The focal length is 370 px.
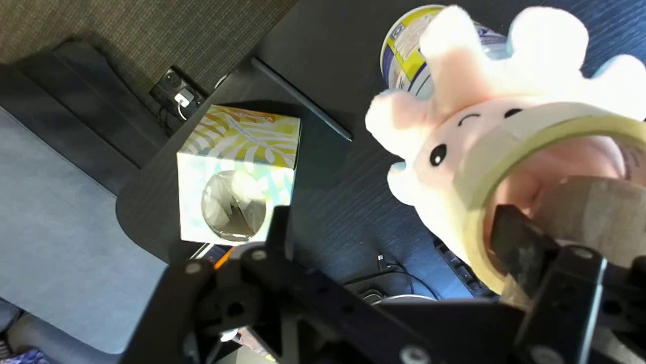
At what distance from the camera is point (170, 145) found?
495 millimetres

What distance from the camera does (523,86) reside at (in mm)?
192

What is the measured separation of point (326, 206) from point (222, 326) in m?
0.44

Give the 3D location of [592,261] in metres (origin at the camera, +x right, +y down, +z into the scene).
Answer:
(0.081, 0.024, 0.112)

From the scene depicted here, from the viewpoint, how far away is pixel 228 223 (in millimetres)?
413

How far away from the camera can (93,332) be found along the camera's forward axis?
3.879 ft

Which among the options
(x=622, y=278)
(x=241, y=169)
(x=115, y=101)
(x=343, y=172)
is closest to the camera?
(x=622, y=278)

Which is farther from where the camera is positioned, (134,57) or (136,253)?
(134,57)

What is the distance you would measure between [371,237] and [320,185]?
0.411ft

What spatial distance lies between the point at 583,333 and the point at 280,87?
41.7 cm

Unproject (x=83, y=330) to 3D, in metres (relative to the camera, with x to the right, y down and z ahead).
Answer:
(-0.769, 0.467, 1.176)

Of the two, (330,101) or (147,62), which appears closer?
(330,101)

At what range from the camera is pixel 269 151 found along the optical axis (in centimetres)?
38.3

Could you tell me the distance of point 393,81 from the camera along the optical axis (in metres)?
0.35

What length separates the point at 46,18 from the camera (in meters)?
1.09

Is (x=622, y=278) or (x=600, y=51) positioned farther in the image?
(x=600, y=51)

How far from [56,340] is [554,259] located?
152.7 centimetres

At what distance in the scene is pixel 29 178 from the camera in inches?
34.07

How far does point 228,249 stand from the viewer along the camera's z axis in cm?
52.0

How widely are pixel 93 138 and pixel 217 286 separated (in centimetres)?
100.8

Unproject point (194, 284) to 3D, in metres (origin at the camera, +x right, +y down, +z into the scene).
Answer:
(-0.035, 0.027, 0.100)

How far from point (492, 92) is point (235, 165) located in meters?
0.24

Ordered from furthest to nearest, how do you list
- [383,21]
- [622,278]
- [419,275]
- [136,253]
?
[136,253]
[419,275]
[383,21]
[622,278]
